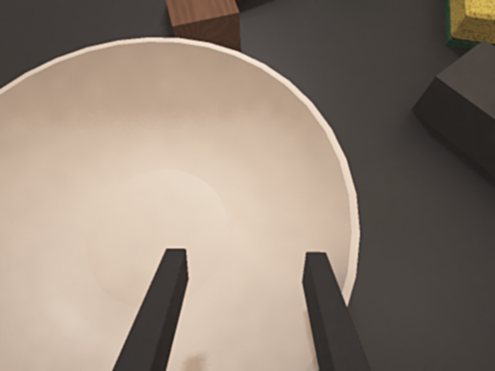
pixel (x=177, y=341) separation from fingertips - 6 cm
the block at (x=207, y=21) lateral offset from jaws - 2 cm to the left
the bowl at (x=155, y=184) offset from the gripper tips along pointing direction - 7 cm
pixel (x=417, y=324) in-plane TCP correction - 8 cm to the right, then 5 cm down
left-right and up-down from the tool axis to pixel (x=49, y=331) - 9 cm to the left, then 5 cm down
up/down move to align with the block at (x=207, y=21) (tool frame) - 8 cm up
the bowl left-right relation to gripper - left
